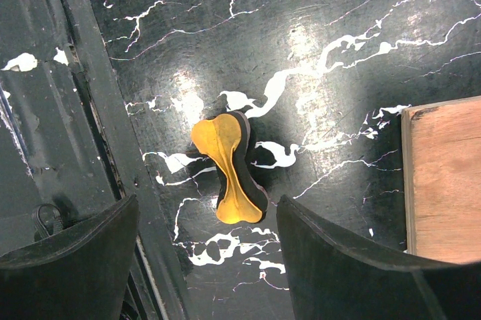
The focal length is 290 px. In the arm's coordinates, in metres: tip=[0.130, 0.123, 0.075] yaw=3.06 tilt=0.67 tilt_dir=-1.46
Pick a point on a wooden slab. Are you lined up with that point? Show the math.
Wooden slab: at (447, 128)
Spot straight below the gripper: (213, 167)
Error right in the image ~ 0.144 m
Error up in the image ~ 0.032 m
Image right, in the arm's axes = (cos(yaw), sin(yaw)) = (cos(3.06), sin(3.06)) = (-0.997, 0.082)
Image up, in the arm's axes = (-sin(yaw), cos(yaw)) = (-0.082, -0.997)
Move = error right * image right + error up * image up = 0.144 * (-0.997, 0.082) + 0.032 * (-0.082, -0.997) = (-0.146, -0.020) m
Target = tip + move = (0.130, 0.123) + (-0.146, -0.020) = (-0.016, 0.103) m
Distance to move = sqrt((-0.146)**2 + (-0.020)**2) = 0.147 m
Lined up (within 0.02 m)? 0.147 >= 0.02, so no
